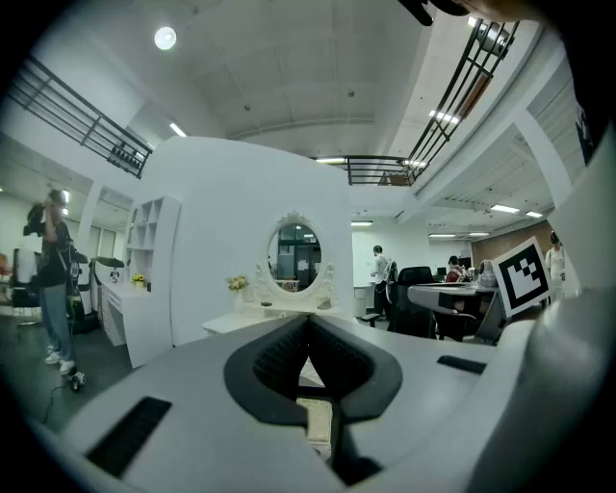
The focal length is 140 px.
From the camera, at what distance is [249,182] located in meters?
1.42

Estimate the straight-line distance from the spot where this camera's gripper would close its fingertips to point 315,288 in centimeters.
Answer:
105.6

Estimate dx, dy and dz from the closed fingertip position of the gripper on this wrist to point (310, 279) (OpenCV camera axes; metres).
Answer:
(0.018, 0.241, 1.074)

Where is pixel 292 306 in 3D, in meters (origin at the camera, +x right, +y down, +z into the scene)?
(-0.117, 0.482, 1.067)

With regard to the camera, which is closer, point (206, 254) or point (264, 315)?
point (264, 315)

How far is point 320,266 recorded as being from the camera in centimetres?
115.1

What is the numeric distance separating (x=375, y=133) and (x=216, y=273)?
21.625 ft

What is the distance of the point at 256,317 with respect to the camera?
103.3 cm

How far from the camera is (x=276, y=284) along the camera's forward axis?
1182 mm

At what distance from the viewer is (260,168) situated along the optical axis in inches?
56.67

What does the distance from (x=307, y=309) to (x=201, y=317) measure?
1184 mm

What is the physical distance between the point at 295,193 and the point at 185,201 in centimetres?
146.4

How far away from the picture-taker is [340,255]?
46.31 inches

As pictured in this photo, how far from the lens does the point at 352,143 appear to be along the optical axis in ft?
17.00

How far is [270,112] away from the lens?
150.09 inches

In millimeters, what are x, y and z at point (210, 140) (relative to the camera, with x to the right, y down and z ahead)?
(-1459, -1570, 1678)

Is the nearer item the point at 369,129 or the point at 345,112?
the point at 345,112

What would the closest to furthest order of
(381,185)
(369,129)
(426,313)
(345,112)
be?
1. (426,313)
2. (381,185)
3. (345,112)
4. (369,129)

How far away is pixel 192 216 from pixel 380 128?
6.09 meters

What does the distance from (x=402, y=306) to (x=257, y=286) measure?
4.551 ft

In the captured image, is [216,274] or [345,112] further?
[345,112]

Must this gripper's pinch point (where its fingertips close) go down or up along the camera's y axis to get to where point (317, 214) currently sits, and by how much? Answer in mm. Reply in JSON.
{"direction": "up", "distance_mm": 317}

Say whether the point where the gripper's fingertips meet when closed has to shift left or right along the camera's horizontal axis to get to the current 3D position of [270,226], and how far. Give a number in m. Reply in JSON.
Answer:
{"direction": "left", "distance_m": 0.333}

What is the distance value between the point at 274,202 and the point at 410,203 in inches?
124.57

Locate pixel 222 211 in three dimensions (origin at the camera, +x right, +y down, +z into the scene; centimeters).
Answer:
(-88.9, -34.6, 139.4)

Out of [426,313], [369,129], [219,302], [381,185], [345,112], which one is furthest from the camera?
[369,129]

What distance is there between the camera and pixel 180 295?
132.7 cm
